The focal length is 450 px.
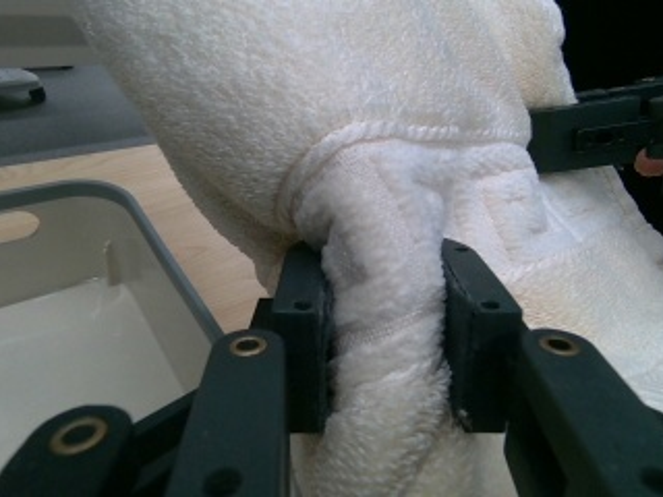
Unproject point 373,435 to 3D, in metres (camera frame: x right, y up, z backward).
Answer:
(0.007, -0.032, -0.077)

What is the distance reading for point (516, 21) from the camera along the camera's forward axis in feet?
0.546

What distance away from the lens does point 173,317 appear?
276mm

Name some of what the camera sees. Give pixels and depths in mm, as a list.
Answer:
- towel (386, 301): 78 mm
- grey plastic bin (25, 311): 319 mm

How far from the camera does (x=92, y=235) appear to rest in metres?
0.324

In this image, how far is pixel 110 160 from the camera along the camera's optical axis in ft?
1.580

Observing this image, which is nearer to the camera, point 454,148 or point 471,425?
point 471,425

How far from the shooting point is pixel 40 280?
323 millimetres

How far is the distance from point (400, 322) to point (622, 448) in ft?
0.122

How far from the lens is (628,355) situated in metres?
0.131

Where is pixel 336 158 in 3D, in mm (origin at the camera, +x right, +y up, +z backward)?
(1, 17, -83)

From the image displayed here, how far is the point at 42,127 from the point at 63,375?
1.563 meters

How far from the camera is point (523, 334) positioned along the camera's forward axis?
7.1 cm

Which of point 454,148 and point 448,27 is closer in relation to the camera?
point 454,148

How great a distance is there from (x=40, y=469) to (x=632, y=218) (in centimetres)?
21.0

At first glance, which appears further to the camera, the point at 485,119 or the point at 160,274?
the point at 160,274

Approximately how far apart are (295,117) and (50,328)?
31.1cm

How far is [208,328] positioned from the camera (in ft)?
0.770
